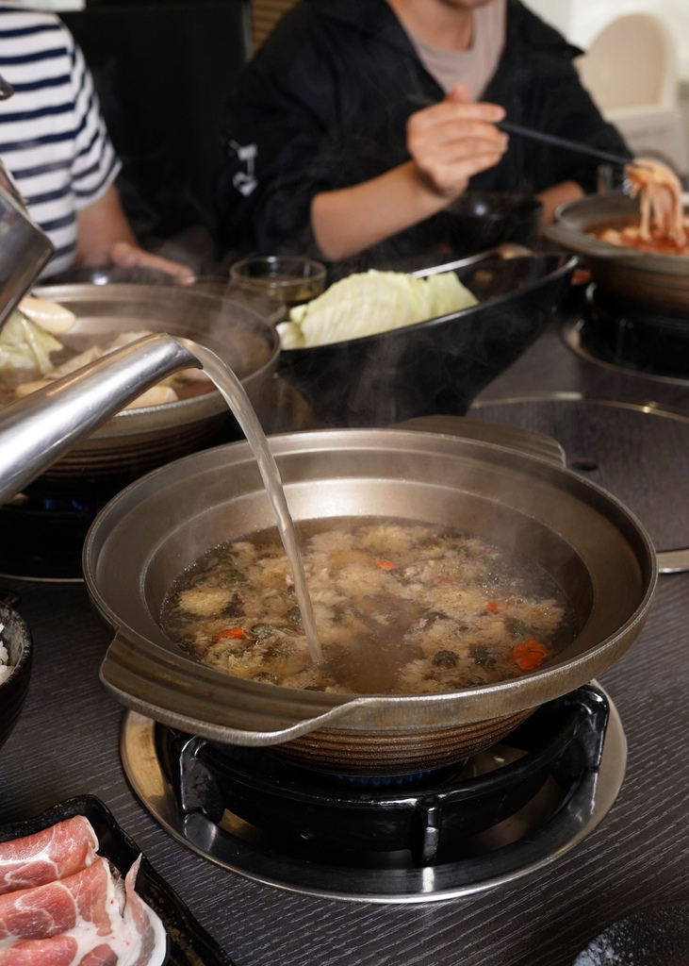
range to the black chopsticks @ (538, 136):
108.1 centimetres.
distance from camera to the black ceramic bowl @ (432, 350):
82.8 centimetres.
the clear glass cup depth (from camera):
103.4 centimetres.
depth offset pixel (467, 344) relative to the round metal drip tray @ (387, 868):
22.0 centimetres.
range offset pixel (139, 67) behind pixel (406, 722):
96.0 centimetres.
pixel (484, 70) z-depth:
143.1 centimetres.
